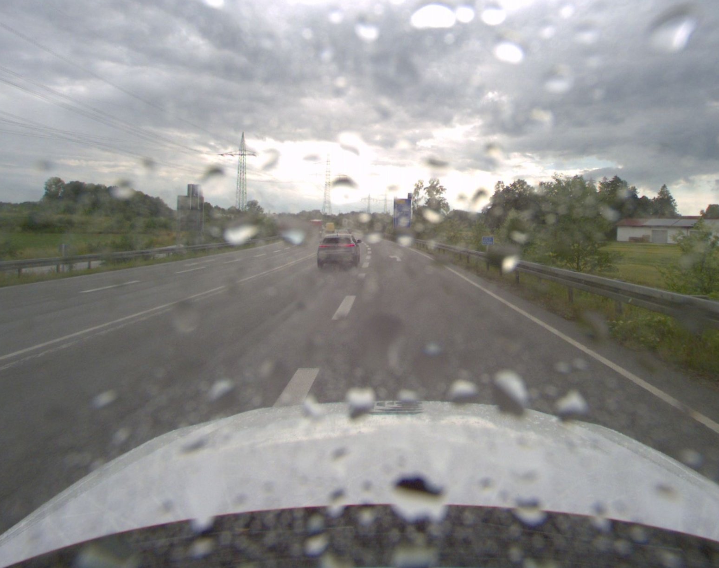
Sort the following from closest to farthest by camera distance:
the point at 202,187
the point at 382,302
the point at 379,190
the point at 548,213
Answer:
1. the point at 382,302
2. the point at 548,213
3. the point at 202,187
4. the point at 379,190

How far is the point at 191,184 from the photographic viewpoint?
36102 millimetres

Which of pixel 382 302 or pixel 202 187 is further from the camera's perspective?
pixel 202 187

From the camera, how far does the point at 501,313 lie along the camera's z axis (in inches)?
326

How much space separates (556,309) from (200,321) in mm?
6586

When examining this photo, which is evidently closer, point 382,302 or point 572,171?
point 382,302

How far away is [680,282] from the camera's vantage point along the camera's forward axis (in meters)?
13.6

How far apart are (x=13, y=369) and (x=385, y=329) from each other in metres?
4.82

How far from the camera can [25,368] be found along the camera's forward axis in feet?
19.1

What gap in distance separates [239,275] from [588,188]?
19.6 meters

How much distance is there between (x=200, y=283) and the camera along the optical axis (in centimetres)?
1512

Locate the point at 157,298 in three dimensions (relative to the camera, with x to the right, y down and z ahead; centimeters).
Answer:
(-501, 31, 1167)

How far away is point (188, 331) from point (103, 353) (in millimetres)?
1490

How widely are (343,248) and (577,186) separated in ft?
50.9

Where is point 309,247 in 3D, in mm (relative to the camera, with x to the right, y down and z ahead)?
(-1965, -1528, 18454)

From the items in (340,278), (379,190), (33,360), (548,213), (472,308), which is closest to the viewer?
(33,360)

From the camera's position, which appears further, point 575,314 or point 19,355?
point 575,314

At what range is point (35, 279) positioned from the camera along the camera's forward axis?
55.1 ft

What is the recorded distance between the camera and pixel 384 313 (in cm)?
863

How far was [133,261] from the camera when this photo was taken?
84.1ft

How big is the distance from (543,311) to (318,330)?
4.31m

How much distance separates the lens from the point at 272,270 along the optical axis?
64.1 feet

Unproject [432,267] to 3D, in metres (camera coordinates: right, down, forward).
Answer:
(3.16, -0.73, 18.90)
